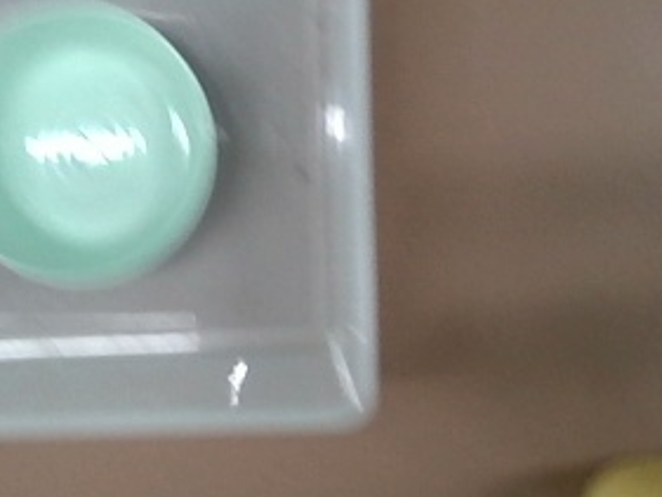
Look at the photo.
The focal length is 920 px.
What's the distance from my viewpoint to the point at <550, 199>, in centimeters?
It's 44.3cm away.
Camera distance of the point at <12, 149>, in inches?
Approximately 16.9in.
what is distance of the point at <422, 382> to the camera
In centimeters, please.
44.9cm.
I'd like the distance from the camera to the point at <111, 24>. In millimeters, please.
The camera is 426mm from the point at <111, 24>.
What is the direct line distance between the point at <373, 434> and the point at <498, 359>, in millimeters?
roughly 71mm
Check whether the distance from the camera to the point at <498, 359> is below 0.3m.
No
